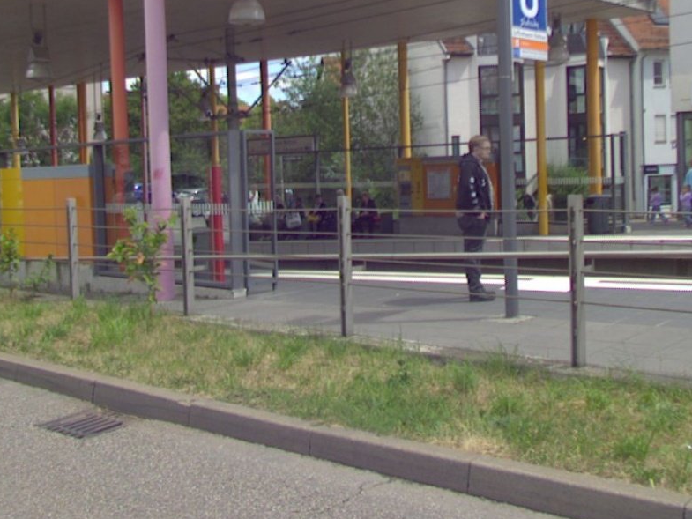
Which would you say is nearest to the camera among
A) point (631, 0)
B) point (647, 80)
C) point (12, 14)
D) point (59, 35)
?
point (12, 14)

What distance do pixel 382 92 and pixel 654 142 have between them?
14050mm

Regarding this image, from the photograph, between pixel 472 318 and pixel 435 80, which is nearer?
pixel 472 318

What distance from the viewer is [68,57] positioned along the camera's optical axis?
84.3 ft

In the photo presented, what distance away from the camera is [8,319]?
334 inches

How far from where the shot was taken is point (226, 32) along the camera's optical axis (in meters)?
20.2

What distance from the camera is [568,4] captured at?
61.8 feet

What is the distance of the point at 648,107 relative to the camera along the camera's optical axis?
44219 mm

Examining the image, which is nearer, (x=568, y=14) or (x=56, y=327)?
(x=56, y=327)

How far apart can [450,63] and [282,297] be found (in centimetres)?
3060

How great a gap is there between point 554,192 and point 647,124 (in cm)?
679

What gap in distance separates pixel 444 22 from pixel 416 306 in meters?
12.4

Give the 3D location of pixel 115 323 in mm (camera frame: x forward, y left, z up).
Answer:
(7696, 2035, -545)

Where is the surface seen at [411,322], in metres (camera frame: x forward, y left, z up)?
(8.88, -0.64, -0.60)

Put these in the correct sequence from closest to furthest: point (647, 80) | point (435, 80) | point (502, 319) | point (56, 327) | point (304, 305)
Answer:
point (56, 327) < point (502, 319) < point (304, 305) < point (435, 80) < point (647, 80)

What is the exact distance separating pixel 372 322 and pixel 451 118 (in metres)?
32.4

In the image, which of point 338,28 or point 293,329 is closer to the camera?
point 293,329

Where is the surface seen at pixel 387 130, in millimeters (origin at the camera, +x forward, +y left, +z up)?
(41955, -1941, 6016)

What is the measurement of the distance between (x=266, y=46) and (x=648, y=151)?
26.5 metres

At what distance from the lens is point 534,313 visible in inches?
352

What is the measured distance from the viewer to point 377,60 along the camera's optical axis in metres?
42.6

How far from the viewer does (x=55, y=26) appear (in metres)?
19.6

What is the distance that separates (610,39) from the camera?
146 ft
